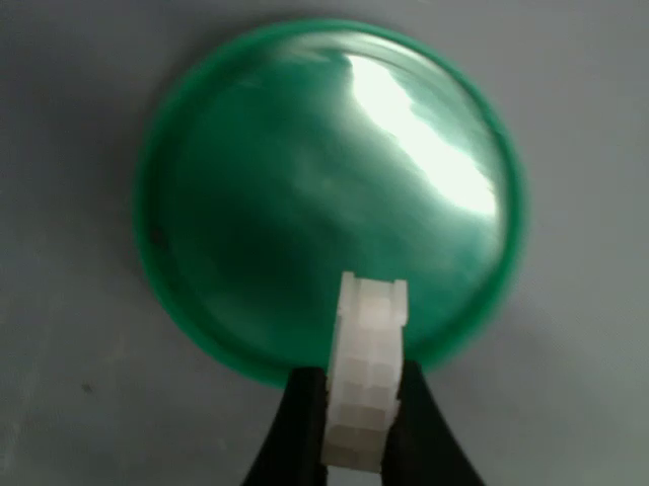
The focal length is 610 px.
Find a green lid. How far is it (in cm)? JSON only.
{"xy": [322, 149], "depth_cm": 14.0}
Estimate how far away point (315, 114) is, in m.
0.137
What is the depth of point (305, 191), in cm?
14.3
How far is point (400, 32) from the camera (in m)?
0.133
